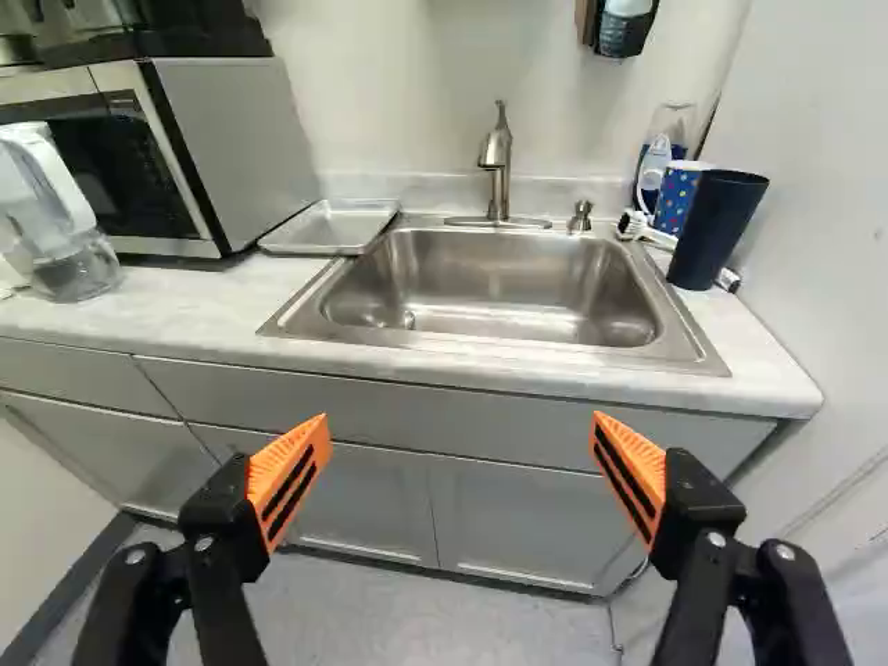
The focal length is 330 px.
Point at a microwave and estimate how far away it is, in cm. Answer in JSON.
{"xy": [186, 153], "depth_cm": 50.6}
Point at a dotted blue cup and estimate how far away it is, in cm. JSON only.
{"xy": [680, 186], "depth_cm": 63.3}
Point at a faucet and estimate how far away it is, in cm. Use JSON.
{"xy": [494, 158], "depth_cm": 52.9}
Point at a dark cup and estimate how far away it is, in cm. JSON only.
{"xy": [729, 194], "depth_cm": 44.5}
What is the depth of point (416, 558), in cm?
86.7
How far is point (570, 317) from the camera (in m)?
0.82
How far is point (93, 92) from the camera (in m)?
0.45
